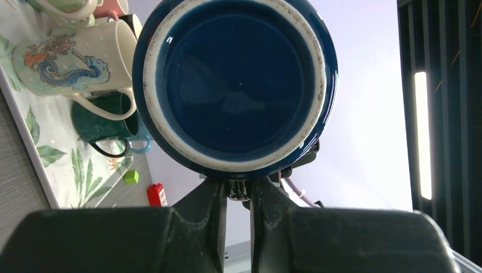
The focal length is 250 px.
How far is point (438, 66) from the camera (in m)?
1.98
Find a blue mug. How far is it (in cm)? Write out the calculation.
Pixel: (235, 71)
Endpoints: (134, 89), (335, 89)
Size in pixels = 335 - 134 = 201 px
Physical size ~ 8.0 cm
Depth = focal length * physical size / size in pixels = 250 * 8.0 / 201 = 10.0 cm
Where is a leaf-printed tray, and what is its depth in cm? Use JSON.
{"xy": [79, 174], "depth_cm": 40.6}
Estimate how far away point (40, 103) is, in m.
0.35
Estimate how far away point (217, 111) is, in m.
0.11
